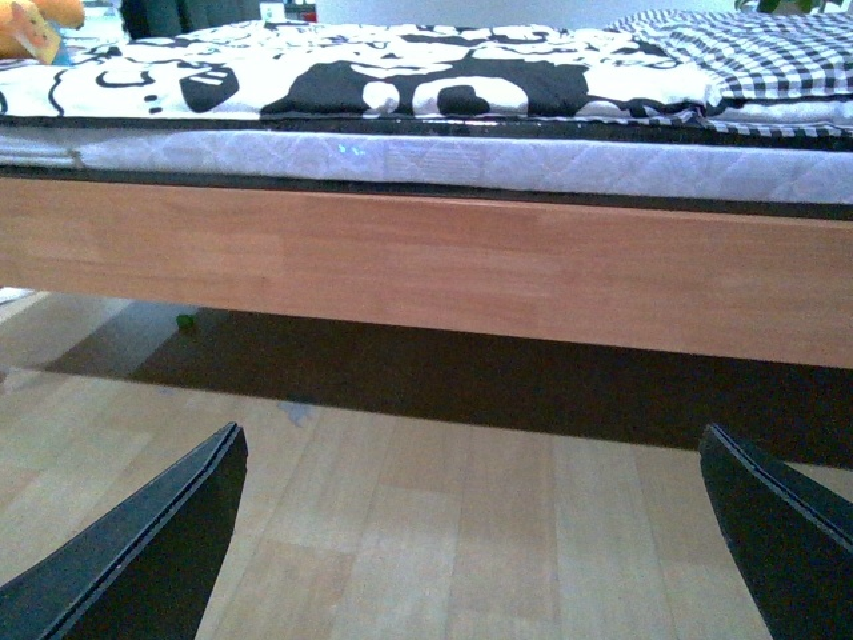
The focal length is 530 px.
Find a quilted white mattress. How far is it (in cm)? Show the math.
Position in the image: (703, 172)
Endpoints: (425, 183), (427, 137)
Apparent span = sqrt((427 - 425)^2 + (183 - 137)^2) = 46 px
Physical span: about 5.0 cm
Depth = focal length * physical span / apparent span = 530 * 5.0 / 46 = 57.6 cm
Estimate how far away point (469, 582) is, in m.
0.65
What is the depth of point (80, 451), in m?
0.84
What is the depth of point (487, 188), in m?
0.61
